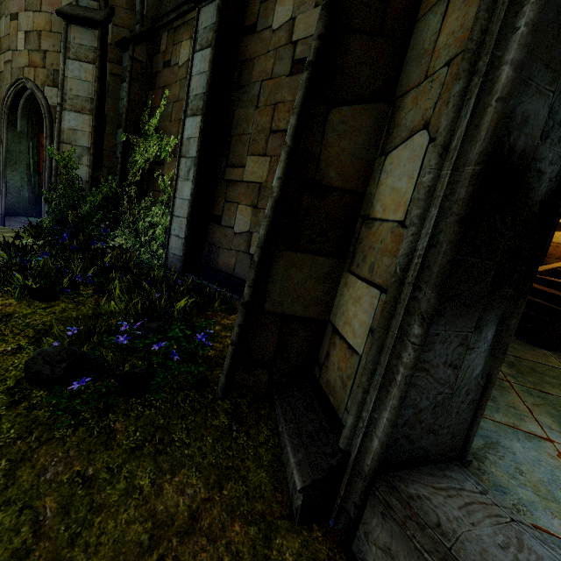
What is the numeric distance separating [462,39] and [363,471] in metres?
2.38

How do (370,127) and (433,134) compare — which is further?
(370,127)

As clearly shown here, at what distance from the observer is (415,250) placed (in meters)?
1.44

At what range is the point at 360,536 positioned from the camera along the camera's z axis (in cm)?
163

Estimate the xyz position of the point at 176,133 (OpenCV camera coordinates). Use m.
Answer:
(-2.48, -3.51, 6.71)

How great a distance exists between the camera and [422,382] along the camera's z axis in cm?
150

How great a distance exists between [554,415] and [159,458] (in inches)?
153

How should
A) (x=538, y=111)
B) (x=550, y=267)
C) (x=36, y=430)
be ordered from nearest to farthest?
(x=538, y=111) → (x=36, y=430) → (x=550, y=267)

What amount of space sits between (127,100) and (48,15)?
9.43ft

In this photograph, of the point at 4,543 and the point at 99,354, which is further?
the point at 99,354

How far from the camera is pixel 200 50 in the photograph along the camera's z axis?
17.1 ft

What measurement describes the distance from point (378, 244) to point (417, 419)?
107 cm

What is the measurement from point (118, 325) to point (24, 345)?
0.75 meters

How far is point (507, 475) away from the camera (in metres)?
2.09

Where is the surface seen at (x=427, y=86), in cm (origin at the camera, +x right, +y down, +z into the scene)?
(87, -116, 167)

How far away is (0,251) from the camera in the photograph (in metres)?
4.70

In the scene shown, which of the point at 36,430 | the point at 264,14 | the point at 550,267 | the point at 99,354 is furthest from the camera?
the point at 550,267

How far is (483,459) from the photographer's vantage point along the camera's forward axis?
86.8 inches

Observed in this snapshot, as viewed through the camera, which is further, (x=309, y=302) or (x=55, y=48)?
(x=55, y=48)

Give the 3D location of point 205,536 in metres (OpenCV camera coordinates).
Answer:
(-0.41, 1.41, 1.55)

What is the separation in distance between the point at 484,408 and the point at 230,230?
465 centimetres

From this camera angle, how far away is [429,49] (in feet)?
5.61

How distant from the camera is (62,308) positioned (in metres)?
3.39
